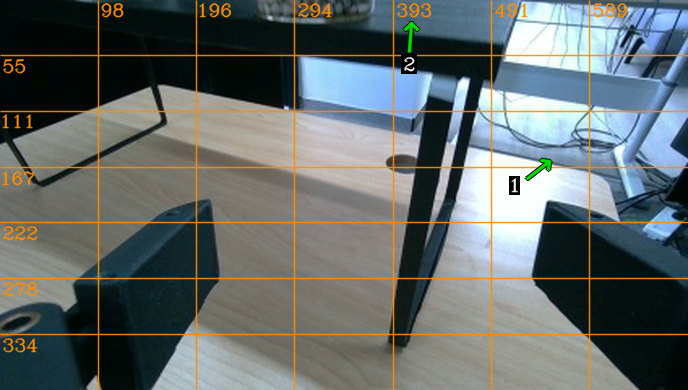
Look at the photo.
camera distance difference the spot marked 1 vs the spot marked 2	1.49 m
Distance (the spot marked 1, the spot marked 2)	1.76 m
